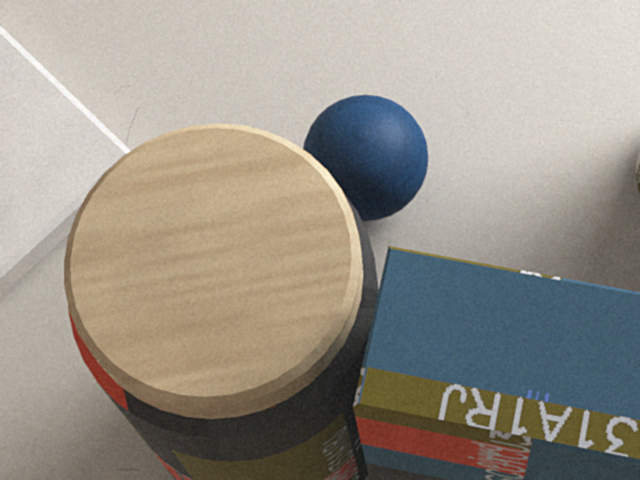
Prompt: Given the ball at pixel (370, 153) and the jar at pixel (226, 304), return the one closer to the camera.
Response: jar

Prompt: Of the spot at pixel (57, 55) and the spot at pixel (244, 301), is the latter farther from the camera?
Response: no

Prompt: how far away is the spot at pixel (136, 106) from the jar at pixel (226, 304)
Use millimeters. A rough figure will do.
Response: 194

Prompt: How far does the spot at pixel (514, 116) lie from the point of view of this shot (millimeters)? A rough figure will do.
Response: 545

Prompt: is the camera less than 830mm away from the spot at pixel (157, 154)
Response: yes

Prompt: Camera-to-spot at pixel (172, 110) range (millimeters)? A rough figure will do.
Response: 554

